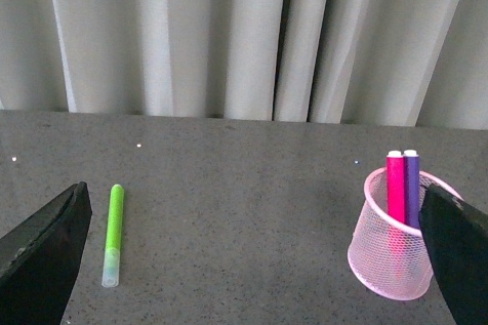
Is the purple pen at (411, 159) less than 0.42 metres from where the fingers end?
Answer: Yes
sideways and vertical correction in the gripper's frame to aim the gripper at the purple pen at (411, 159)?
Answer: Right 0.163 metres and down 0.141 metres
